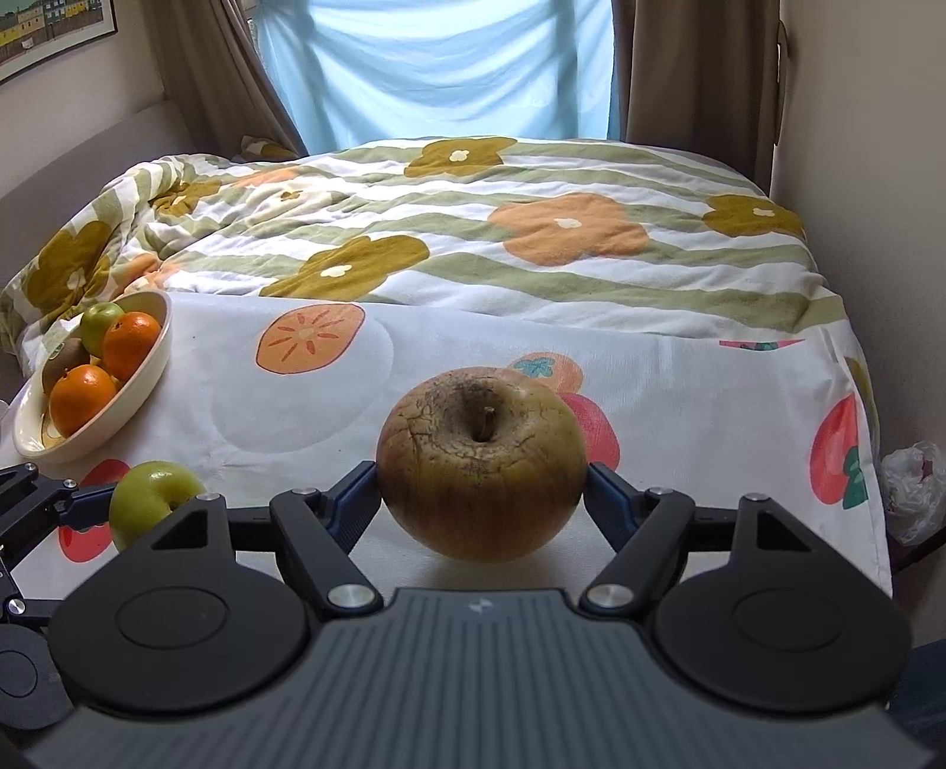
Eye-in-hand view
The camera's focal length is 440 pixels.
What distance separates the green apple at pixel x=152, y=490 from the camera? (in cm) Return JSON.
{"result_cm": 14.3}
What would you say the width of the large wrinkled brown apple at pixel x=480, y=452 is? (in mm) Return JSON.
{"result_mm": 60}
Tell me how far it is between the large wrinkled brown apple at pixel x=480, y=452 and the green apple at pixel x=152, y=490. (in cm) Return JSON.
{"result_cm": 14.4}
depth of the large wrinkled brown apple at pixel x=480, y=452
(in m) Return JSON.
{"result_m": 0.116}
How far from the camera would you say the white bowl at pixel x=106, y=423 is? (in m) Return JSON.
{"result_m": 0.222}
